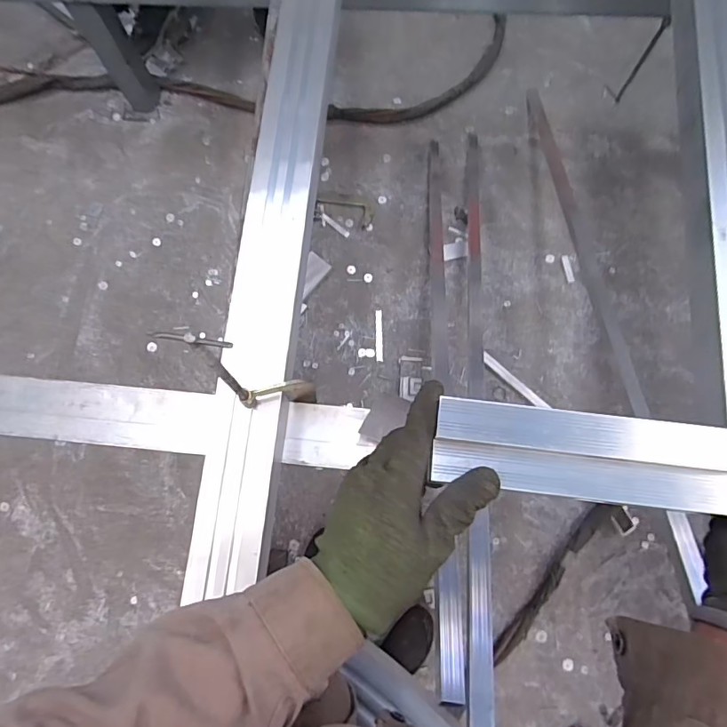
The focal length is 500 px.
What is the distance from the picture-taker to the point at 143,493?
133.3 cm

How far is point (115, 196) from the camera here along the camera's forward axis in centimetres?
158.0

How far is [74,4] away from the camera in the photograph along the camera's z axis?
1320mm

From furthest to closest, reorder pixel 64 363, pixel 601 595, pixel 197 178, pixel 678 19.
1. pixel 197 178
2. pixel 64 363
3. pixel 601 595
4. pixel 678 19

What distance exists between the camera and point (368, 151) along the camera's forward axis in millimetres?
1596

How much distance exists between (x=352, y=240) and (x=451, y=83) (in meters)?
0.689

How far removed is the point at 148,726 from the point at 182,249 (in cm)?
145.2

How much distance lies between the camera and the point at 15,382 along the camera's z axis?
0.848m

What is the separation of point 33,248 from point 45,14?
0.858 metres

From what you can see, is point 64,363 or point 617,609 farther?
point 64,363

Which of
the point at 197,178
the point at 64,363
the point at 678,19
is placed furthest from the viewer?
the point at 197,178

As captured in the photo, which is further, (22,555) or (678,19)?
(22,555)

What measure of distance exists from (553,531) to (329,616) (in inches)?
44.26

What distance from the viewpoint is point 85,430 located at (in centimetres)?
82.1

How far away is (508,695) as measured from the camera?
1193 millimetres

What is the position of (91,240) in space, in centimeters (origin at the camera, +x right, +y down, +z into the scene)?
(-84.7, -38.3, 154.2)

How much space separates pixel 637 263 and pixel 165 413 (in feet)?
4.591

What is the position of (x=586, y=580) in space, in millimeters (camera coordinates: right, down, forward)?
(559, 545, 1245)

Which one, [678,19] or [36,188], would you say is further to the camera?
[36,188]

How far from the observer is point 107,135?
164.0cm

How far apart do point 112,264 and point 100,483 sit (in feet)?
2.136

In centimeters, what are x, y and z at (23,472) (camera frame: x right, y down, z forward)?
(-91.7, 29.4, 133.9)

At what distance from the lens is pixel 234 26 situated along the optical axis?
1.724 meters
